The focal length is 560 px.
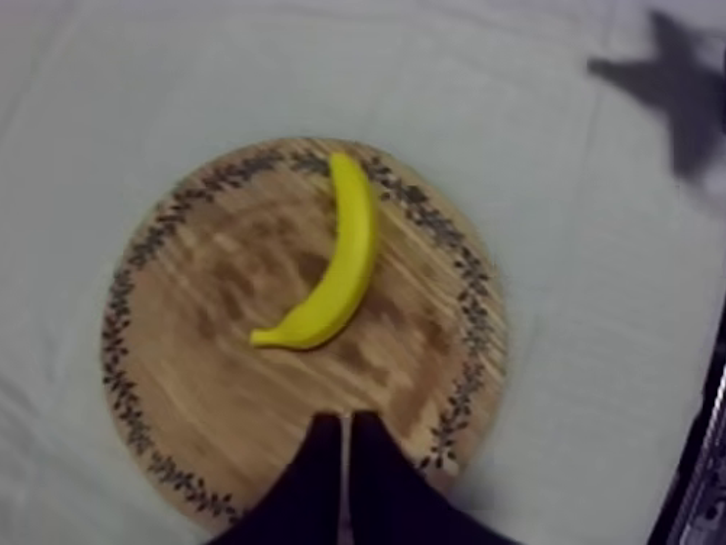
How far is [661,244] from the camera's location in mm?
396

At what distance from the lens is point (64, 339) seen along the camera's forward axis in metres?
0.487

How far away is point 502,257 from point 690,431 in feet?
0.673

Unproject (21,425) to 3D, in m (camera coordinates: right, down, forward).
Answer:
(-0.346, 0.156, 0.478)

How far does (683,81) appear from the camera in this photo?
1.355 ft

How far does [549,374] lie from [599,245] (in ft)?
0.348

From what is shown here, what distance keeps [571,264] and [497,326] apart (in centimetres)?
7.5

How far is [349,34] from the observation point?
1.622 feet

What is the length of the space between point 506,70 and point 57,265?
0.466 metres

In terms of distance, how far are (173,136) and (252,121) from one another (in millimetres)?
82

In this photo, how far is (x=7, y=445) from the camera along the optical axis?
47.5 cm

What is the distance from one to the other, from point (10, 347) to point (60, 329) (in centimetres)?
6.7

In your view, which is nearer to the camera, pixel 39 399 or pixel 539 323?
pixel 539 323

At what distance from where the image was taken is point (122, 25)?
1.757 ft

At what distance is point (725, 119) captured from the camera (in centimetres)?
39.7

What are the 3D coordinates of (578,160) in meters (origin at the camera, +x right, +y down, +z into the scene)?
(0.175, -0.090, 0.424)

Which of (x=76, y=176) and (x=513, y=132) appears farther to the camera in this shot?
(x=76, y=176)

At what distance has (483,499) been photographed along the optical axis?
390mm

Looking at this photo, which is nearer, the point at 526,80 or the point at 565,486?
the point at 565,486

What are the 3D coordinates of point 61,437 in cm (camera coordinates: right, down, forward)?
(-28.9, 15.9, 46.8)

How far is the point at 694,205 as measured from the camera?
15.55 inches
